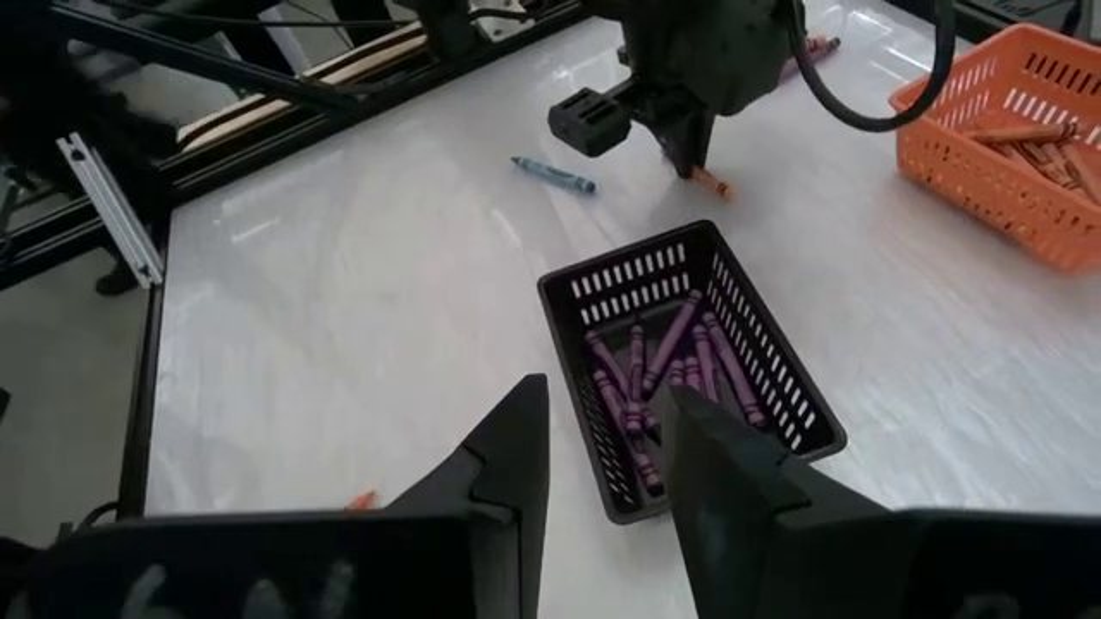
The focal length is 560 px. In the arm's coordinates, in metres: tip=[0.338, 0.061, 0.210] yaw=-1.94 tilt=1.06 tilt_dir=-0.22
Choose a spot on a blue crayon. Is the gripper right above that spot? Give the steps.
Blue crayon: pixel (553, 174)
Going straight down, the gripper lands at: (694, 615)
Error right in the image ≈ -0.065 m
Error up in the image ≈ 0.334 m
Image right, in the arm's axes = (cos(yaw), sin(yaw)) = (cos(-1.94), sin(-1.94)) = (-0.361, -0.933)
Image up, in the arm's axes = (-sin(yaw), cos(yaw)) = (0.933, -0.361)
Move = error right * image right + error up * image up = -0.065 * (-0.361, -0.933) + 0.334 * (0.933, -0.361) = (0.335, -0.060) m
Target = tip + move = (0.338, 0.061) + (0.335, -0.060) = (0.673, 0.001) m
Length of the move = sqrt(0.335^2 + (-0.060)^2) = 0.340 m
Lined up (within 0.02 m)? 0.340 >= 0.02, so no
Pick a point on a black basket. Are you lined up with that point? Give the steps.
Black basket: pixel (621, 291)
Going straight down, the gripper lands at: (694, 615)
Error right in the image ≈ -0.015 m
Error up in the image ≈ 0.181 m
Image right, in the arm's axes = (cos(yaw), sin(yaw)) = (cos(-1.94), sin(-1.94)) = (-0.361, -0.933)
Image up, in the arm's axes = (-sin(yaw), cos(yaw)) = (0.933, -0.361)
Move = error right * image right + error up * image up = -0.015 * (-0.361, -0.933) + 0.181 * (0.933, -0.361) = (0.174, -0.051) m
Target = tip + move = (0.338, 0.061) + (0.174, -0.051) = (0.512, 0.010) m
Length of the move = sqrt(0.174^2 + (-0.051)^2) = 0.181 m
Lined up (within 0.02 m)? 0.181 >= 0.02, so no
